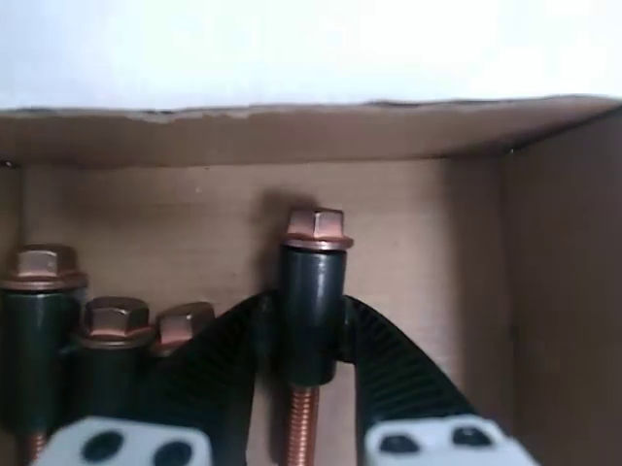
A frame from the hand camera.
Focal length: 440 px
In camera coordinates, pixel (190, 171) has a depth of 0.139 metres.
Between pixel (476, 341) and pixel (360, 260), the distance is 0.046 metres.
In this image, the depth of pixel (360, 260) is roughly 0.142 metres.
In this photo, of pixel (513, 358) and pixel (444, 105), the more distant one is pixel (513, 358).
